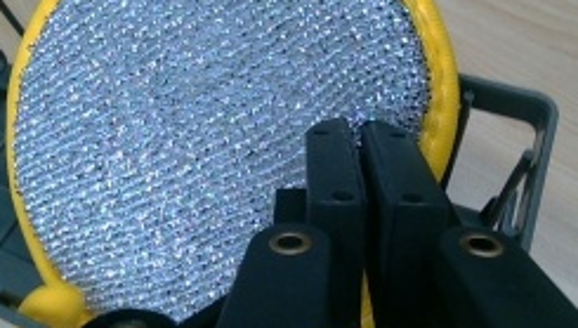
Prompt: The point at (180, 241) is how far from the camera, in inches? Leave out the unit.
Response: 5

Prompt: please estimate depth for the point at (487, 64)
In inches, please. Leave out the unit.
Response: 10

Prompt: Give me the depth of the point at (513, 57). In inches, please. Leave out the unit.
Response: 10

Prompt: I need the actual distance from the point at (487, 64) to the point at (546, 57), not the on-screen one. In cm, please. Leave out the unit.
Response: 3

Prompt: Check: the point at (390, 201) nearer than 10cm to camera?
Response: yep

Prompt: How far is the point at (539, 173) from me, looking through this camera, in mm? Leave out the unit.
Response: 111

